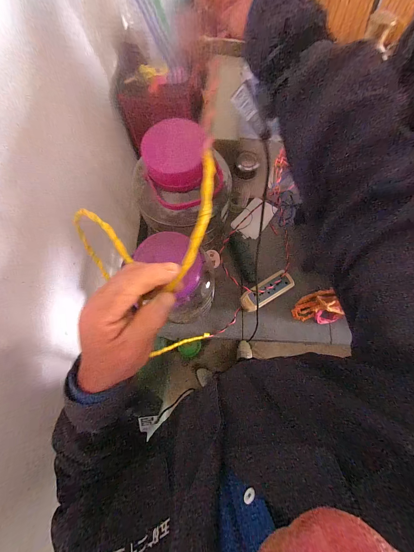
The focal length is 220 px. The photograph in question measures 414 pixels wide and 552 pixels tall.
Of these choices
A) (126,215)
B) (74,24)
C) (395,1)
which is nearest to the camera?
(395,1)

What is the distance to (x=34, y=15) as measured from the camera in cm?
31.5

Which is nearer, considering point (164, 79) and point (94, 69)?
point (94, 69)

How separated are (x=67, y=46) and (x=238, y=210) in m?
0.542

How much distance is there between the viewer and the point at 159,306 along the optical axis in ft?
0.647

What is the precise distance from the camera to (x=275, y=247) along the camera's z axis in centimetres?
72.6

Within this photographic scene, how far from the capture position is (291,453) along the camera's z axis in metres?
0.283

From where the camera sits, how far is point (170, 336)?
1.999 feet

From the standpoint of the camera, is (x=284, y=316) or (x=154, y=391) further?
(x=284, y=316)

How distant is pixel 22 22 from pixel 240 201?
0.581 m

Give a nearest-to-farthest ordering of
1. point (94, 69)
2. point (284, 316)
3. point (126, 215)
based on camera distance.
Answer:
point (94, 69)
point (126, 215)
point (284, 316)

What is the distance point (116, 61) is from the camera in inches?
20.73

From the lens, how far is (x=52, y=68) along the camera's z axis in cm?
35.5

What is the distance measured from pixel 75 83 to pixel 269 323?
2.351ft

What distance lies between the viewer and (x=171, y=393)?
57.3 cm

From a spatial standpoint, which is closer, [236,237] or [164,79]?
[164,79]

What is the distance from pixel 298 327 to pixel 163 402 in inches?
17.17

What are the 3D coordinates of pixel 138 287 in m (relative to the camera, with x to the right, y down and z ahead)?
(-0.054, 0.009, 0.175)

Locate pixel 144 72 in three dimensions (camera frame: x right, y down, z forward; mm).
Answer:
(-146, -473, 517)

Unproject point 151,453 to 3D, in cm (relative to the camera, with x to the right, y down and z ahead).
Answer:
(-7.2, 22.9, 28.5)

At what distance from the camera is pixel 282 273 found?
26.93 inches

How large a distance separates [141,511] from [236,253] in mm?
602
